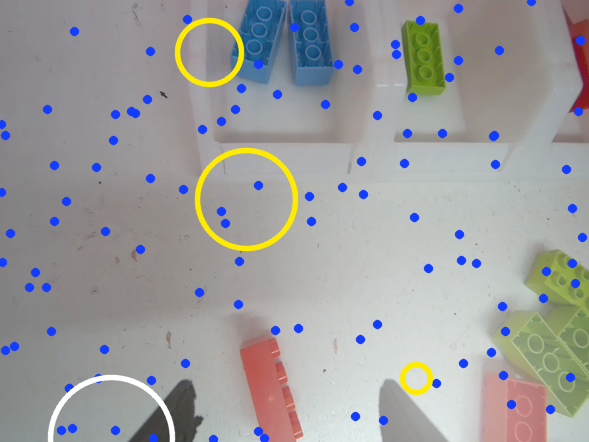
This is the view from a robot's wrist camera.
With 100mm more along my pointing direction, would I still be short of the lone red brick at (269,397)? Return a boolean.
False
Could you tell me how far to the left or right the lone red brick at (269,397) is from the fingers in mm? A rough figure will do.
9mm left, roughly.
